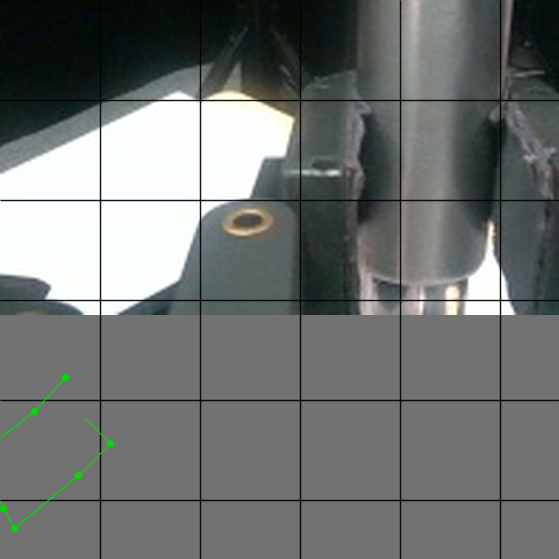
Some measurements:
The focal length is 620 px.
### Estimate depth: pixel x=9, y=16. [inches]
50.2

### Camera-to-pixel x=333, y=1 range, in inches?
64.5

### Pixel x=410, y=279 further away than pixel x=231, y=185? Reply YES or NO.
NO

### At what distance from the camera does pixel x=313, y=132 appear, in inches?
3.3

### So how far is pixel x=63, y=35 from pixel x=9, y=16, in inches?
5.0

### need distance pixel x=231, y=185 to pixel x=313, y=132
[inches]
18.8

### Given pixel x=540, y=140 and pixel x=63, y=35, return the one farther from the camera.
pixel x=63, y=35

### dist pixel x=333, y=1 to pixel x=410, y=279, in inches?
63.4

